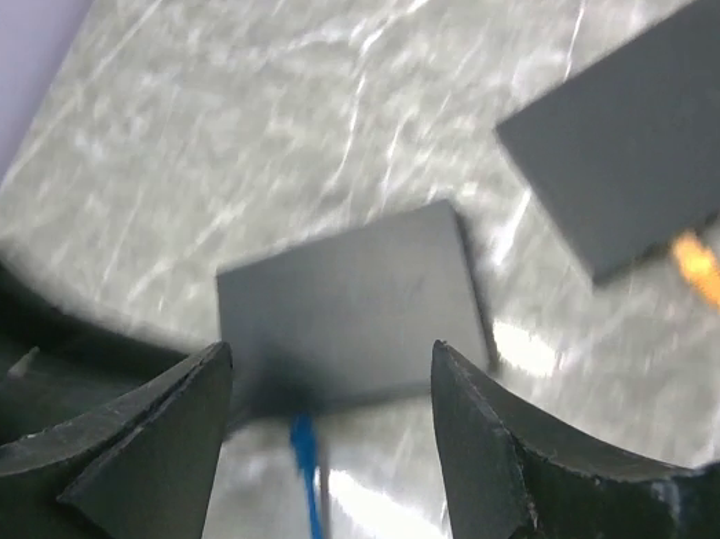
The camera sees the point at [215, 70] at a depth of 43.5 centimetres.
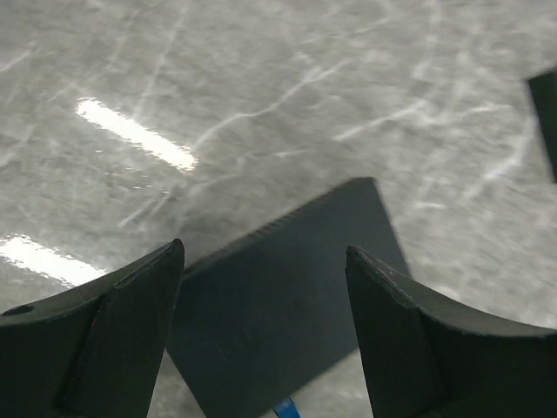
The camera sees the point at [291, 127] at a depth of 22.6 centimetres.
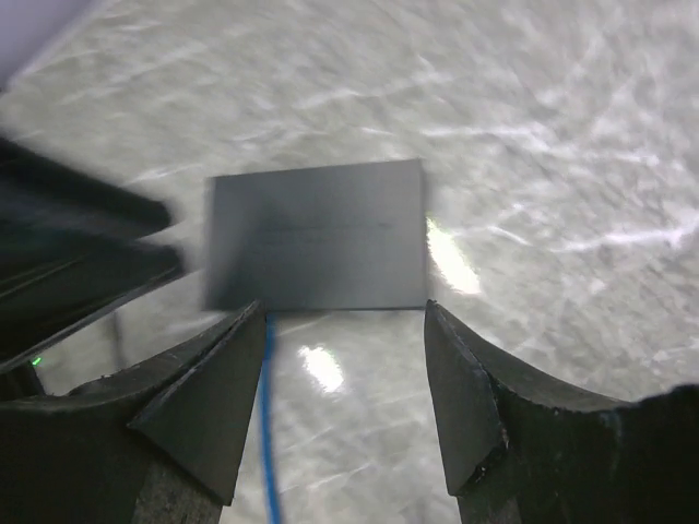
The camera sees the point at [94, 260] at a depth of 16.1 centimetres.
